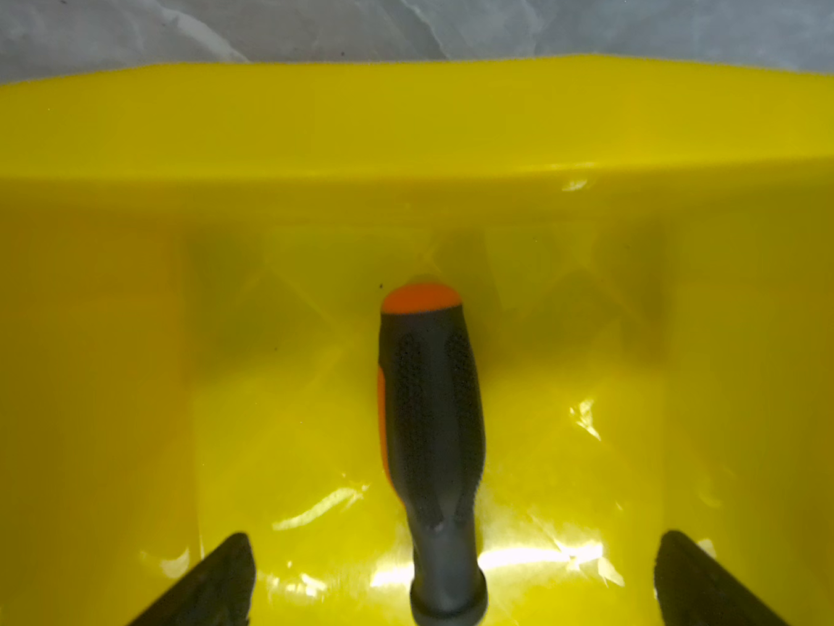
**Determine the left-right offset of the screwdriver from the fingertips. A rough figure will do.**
9 millimetres left.

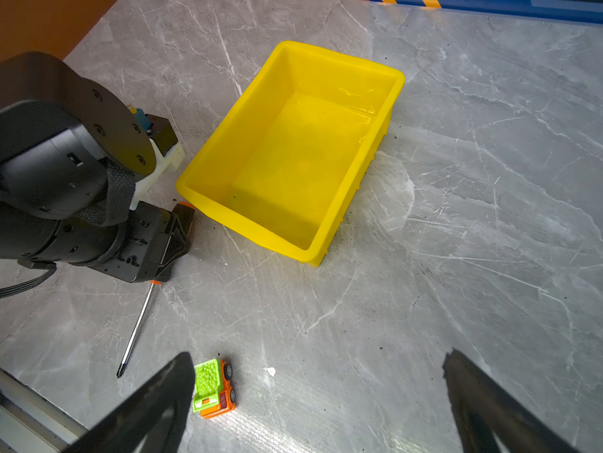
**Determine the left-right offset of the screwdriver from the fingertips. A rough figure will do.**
224 millimetres left.

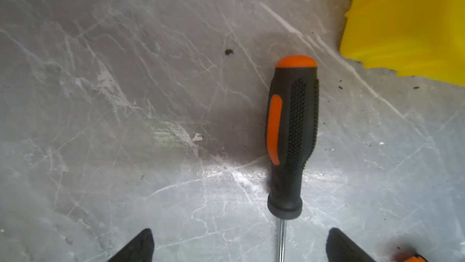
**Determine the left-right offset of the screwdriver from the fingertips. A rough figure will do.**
26 millimetres right.

